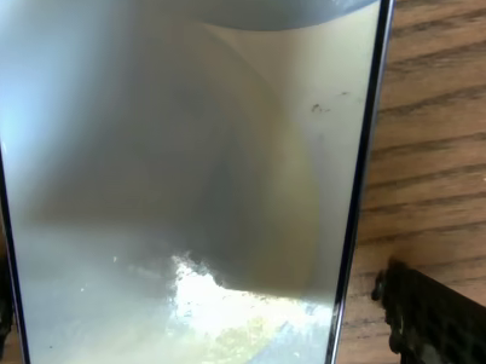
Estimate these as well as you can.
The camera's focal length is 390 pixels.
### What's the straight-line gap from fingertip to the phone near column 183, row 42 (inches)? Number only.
2.2

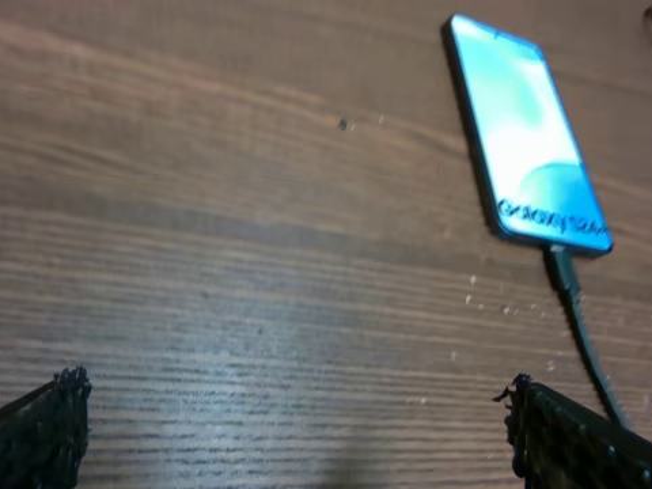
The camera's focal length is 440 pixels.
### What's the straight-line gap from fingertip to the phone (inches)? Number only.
7.1

